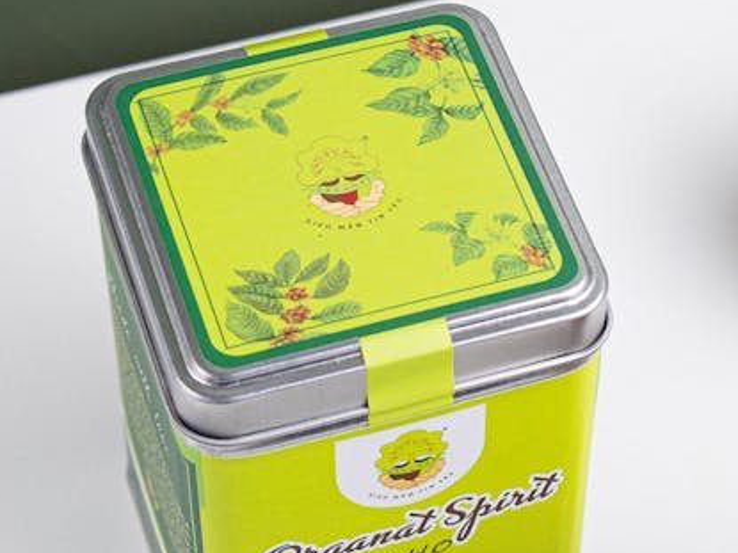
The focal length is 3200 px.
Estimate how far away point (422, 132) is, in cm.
54.0
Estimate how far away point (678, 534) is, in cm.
62.0
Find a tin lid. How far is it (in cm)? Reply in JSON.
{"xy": [344, 224], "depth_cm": 52.5}
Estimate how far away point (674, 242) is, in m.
0.663
